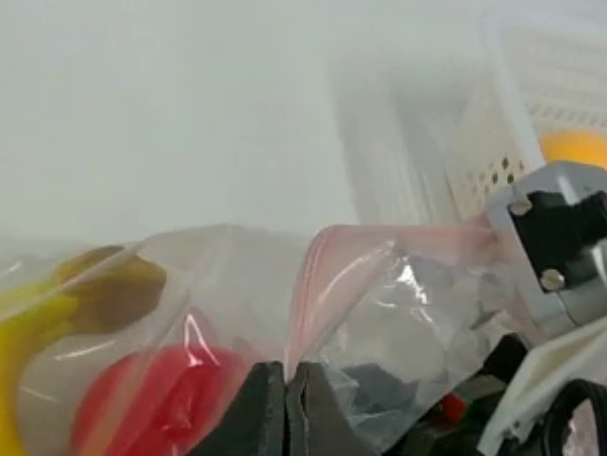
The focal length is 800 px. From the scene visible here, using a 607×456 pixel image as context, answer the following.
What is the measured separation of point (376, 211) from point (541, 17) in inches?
5.69

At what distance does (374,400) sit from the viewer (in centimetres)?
18.3

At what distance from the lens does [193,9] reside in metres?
0.501

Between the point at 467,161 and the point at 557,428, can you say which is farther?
the point at 467,161

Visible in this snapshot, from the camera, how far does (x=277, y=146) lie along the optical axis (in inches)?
18.42

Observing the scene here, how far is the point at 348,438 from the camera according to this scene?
0.342 feet

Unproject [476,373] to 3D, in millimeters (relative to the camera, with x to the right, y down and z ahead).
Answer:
(46, 39, 213)

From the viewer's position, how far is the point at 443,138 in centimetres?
53.6

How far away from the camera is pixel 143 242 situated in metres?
0.391

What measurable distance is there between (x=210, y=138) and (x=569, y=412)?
0.965 ft

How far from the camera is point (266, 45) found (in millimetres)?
511

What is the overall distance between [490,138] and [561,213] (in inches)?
10.44

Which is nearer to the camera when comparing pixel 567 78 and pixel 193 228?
pixel 193 228

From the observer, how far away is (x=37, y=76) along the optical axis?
0.422 metres

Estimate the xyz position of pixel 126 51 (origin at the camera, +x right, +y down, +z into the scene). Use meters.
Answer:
(-0.101, -0.100, 0.458)

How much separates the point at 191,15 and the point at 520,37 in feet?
0.645

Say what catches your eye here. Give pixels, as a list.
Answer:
- zip-top bag (232, 272)
